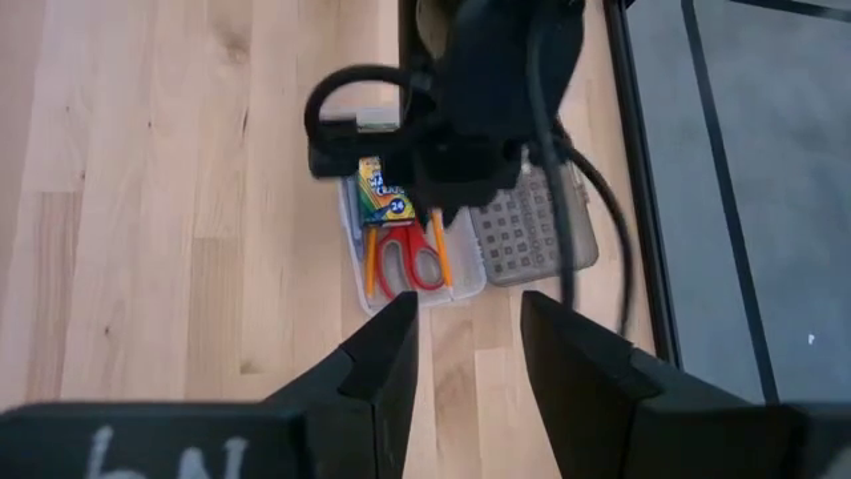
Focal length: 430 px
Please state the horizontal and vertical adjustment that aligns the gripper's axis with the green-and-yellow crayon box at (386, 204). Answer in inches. The in-plane displacement from the gripper axis to the green-and-yellow crayon box at (386, 204) amounts to 1.9 in to the left and 2.5 in down.
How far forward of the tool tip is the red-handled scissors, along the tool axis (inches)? Still 13.0 in.
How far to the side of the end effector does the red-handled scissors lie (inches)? 1.0 in to the left to line up with the red-handled scissors.
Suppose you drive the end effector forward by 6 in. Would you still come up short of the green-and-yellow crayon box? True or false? true
